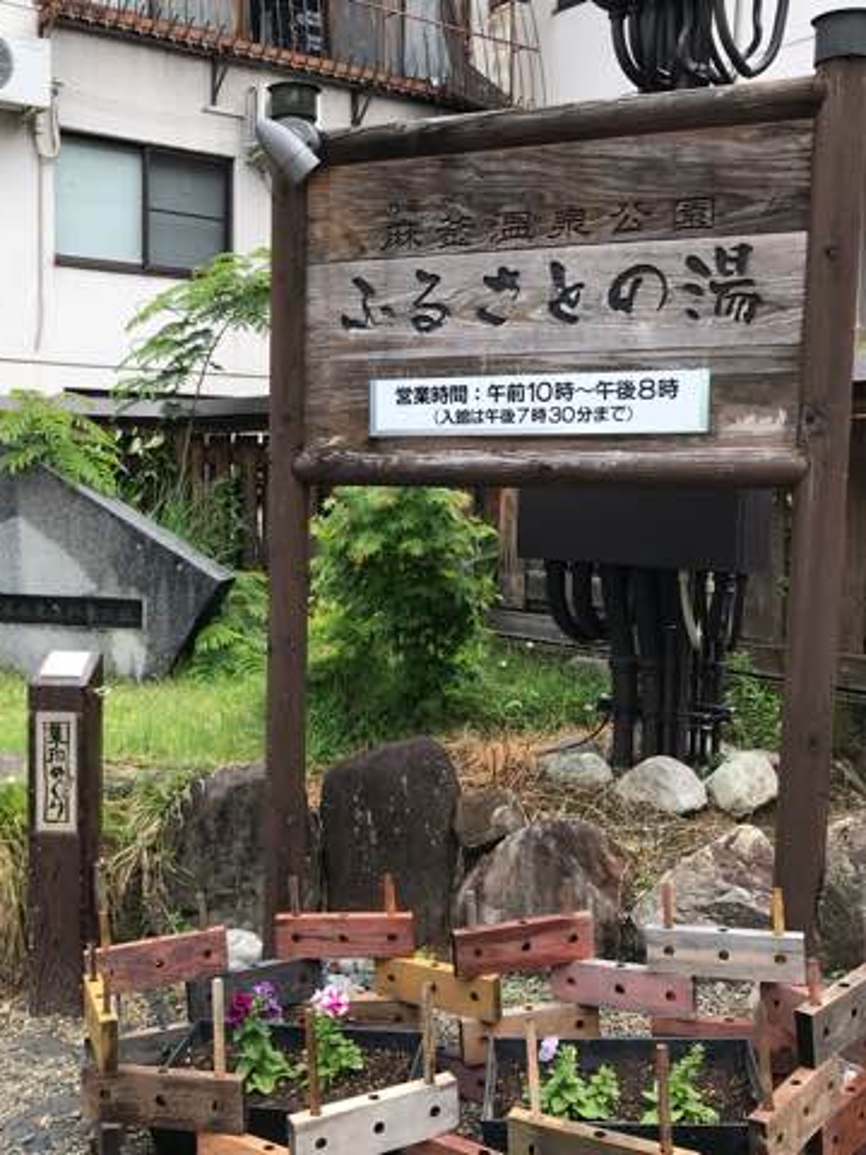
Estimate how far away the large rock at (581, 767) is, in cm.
536.7
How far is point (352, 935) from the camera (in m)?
3.645
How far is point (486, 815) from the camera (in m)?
4.699
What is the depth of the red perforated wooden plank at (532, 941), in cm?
345.3
